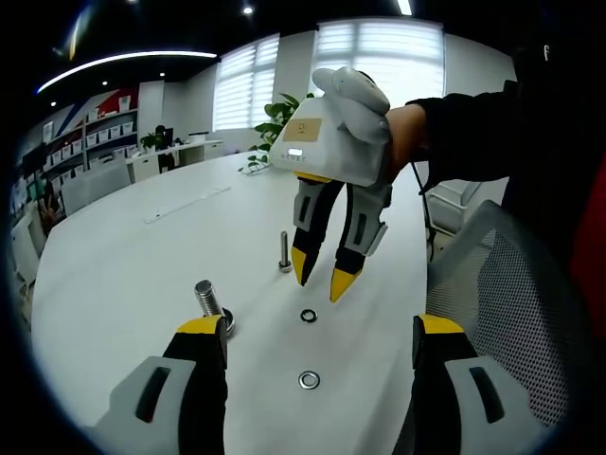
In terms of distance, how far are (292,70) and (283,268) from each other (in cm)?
333.3

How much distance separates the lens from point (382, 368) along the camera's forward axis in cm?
15.9

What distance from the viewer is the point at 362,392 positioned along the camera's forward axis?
0.14 meters

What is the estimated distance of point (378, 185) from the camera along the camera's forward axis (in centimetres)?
14.8

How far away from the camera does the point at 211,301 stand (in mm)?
156

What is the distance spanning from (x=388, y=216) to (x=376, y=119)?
0.43 meters

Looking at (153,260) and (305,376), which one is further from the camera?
(153,260)

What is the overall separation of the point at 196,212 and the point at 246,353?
382mm

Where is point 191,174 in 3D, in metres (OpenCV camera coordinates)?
(-0.567, -0.264, 0.773)

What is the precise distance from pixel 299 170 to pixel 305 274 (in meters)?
0.13

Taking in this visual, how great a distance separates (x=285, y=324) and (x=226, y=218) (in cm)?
29.8

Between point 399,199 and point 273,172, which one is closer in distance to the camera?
point 399,199

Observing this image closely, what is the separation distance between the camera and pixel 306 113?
104mm

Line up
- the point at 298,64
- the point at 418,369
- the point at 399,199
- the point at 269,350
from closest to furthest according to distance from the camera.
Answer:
the point at 418,369 → the point at 269,350 → the point at 399,199 → the point at 298,64

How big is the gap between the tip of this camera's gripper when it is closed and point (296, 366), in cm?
8.6

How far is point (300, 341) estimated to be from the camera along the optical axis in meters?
0.19

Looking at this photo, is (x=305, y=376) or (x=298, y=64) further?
(x=298, y=64)

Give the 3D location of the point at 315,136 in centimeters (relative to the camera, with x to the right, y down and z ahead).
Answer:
(0.1, -5.2, 10.1)

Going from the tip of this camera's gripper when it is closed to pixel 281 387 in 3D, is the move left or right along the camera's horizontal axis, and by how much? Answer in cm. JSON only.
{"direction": "left", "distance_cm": 3.3}

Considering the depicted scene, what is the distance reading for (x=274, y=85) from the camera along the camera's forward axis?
2623 millimetres

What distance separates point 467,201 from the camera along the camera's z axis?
45.77 inches

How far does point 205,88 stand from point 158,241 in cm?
504.1

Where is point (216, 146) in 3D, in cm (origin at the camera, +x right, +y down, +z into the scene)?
(-165.6, -144.1, 286.5)

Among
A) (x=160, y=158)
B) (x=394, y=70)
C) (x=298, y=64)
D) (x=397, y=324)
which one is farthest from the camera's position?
(x=160, y=158)

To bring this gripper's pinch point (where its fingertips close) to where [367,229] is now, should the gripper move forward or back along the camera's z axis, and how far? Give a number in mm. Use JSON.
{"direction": "forward", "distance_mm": 49}

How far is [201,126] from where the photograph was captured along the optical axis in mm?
3771

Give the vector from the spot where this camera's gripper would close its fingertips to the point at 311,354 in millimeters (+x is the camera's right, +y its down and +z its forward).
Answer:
(-7, 63, 58)
